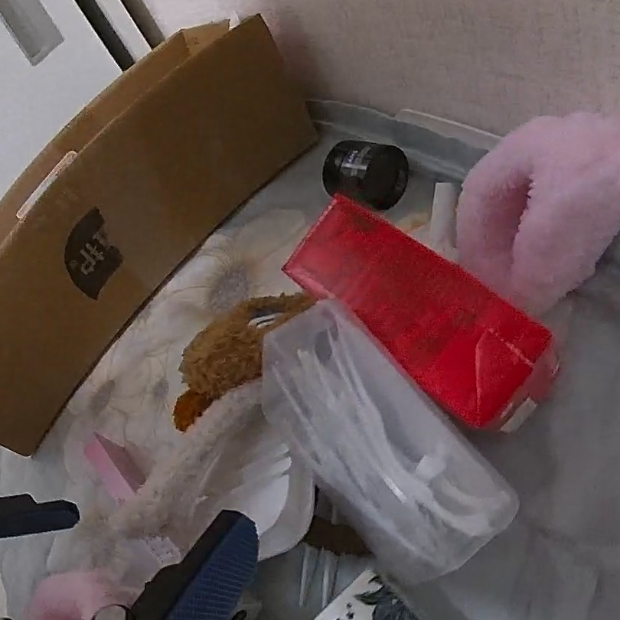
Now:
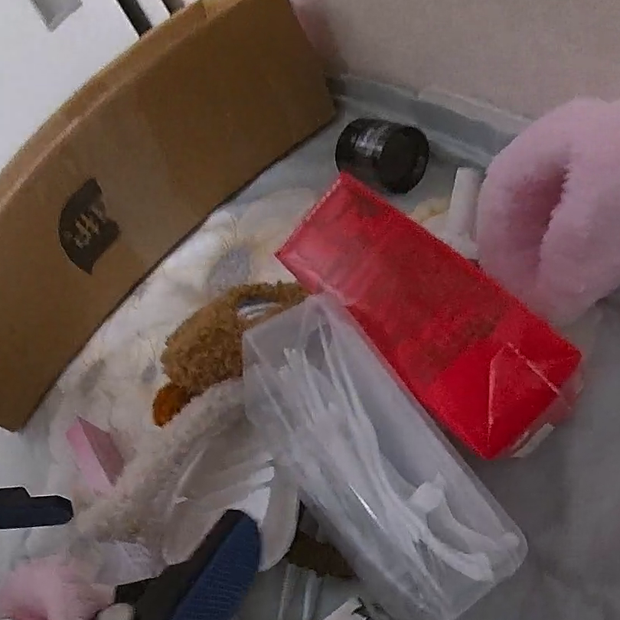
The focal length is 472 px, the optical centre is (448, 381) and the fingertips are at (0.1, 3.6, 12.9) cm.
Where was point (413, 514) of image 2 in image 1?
[419, 482]
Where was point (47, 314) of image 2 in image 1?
[56, 340]
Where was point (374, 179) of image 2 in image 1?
[360, 197]
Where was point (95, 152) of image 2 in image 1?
[95, 183]
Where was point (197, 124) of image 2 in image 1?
[189, 153]
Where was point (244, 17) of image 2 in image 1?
[228, 50]
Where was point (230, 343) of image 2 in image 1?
[244, 349]
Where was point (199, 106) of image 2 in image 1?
[191, 136]
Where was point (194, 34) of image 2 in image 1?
[181, 68]
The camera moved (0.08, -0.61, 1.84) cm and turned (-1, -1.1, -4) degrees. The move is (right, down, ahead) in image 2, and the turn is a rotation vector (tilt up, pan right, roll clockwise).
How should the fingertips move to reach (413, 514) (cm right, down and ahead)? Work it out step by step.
Same point in image 1: (419, 482)
Lens distortion: small
Without the rotation = (419, 482) rotated by (1, 1.1, 4) degrees = (422, 471)
Disparity in y = 471 - 514 = -43 px
Pixels from centre = 471 - 381 = 90 px
Depth = (focal length * move down - pixels from centre * move ahead) / disparity = (472 * (-0.61) - 90 * 1.84) / (-43) = (-287.92 - 165.6) / (-43) = -453.52 / (-43) = 10.5 cm
Right of the camera = (x - centre x) * depth / focal length = (413 - 448) * 10.5 / 472 = -0.8 cm
Down from the camera = (y - centre y) * depth / focal length = (514 - 381) * 10.5 / 472 = 3.0 cm
From the fingertips = (right, down, depth) - fingertips = (-0.8, 3.0, 10.5) - (0.1, 3.6, 12.9) = (-0.9, -0.6, -2.4) cm
If I closed now, would that point be between the fingertips? maybe
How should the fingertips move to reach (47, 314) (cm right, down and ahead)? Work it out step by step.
Same point in image 1: (56, 340)
Lens distortion: too large to triangulate
Estimated depth ≈ 19.3 cm
Right of the camera ≈ -22.8 cm
Down from the camera ≈ -3.8 cm
From the fingertips = (right, down, depth) - fingertips = (-22.8, -3.8, 19.3) - (0.1, 3.6, 12.9) = (-22.9, -7.4, 6.4) cm
If I closed now, would that point be between the fingertips? no
